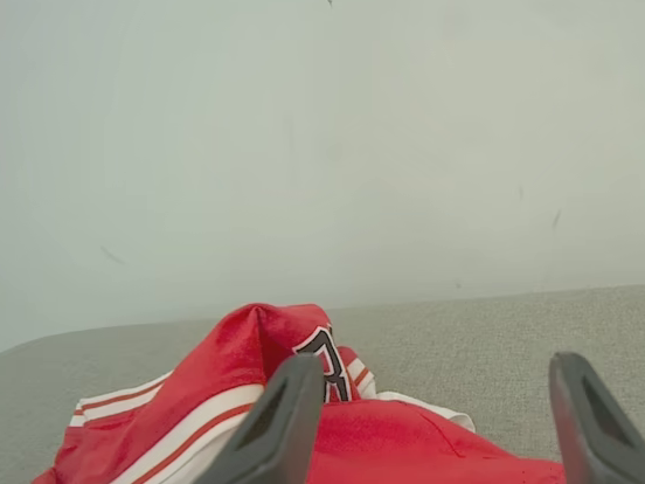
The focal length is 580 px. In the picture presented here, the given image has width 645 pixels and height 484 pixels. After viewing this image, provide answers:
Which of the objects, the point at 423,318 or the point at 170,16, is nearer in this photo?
the point at 423,318

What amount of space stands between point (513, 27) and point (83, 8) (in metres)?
0.434

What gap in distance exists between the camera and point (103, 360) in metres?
0.559

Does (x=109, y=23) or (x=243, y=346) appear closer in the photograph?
(x=243, y=346)

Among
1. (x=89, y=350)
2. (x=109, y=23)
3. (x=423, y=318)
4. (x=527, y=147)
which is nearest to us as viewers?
(x=423, y=318)

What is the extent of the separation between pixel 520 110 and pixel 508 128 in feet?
0.065

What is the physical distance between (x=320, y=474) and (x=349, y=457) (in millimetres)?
17

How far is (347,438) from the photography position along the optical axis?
11.04 inches

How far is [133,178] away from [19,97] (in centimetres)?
15.0

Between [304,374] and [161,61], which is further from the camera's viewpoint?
[161,61]

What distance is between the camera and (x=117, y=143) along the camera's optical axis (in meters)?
0.724

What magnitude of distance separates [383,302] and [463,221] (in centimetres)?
14.6

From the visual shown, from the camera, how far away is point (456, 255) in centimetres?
62.1

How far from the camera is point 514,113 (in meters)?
0.534

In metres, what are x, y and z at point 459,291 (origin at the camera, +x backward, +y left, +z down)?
(-0.639, -0.155, 0.055)

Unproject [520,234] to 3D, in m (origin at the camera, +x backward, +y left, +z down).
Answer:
(-0.582, -0.206, -0.010)

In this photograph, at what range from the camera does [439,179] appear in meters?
0.591

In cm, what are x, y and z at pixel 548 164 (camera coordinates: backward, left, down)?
(-54.1, -21.9, -7.8)

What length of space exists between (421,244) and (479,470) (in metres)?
0.410

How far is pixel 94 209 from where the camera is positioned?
30.93 inches

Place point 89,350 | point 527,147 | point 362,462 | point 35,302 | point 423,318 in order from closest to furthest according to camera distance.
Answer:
point 362,462 → point 423,318 → point 527,147 → point 89,350 → point 35,302

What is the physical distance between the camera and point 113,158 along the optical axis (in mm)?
737

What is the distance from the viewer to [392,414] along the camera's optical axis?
285 mm
